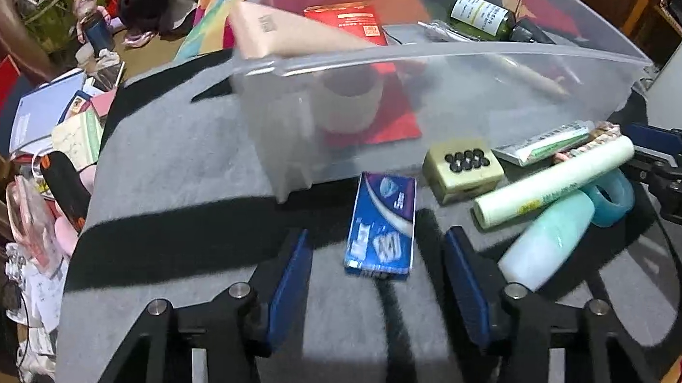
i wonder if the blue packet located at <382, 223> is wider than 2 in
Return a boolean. False
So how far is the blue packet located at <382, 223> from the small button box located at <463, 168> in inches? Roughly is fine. About 2 in.
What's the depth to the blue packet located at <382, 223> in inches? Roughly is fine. About 5 in.
